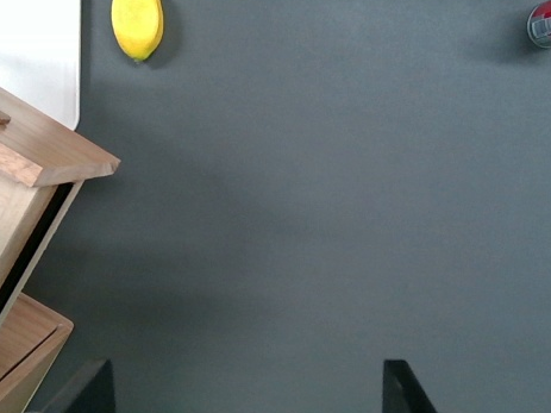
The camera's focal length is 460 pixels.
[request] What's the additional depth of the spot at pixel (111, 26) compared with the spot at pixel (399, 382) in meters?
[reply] ~0.422 m
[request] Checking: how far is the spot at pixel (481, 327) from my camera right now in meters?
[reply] ~0.626 m
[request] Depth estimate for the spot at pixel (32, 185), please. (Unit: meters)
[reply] ~0.273 m
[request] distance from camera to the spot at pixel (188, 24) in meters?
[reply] ~0.545 m
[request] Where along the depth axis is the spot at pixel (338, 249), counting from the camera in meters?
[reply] ~0.602 m
